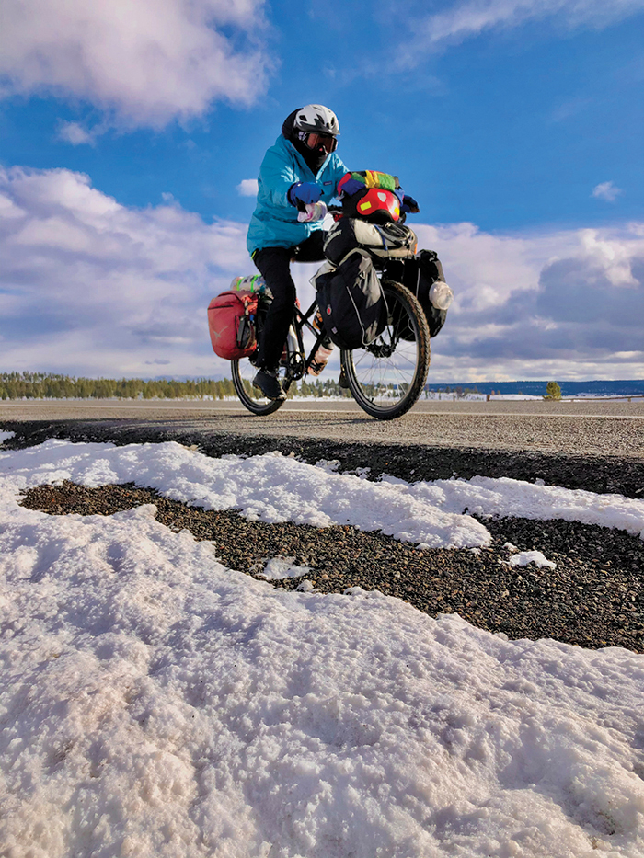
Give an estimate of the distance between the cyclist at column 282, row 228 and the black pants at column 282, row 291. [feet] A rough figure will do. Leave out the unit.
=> 1
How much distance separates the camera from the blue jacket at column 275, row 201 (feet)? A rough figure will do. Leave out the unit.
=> 10
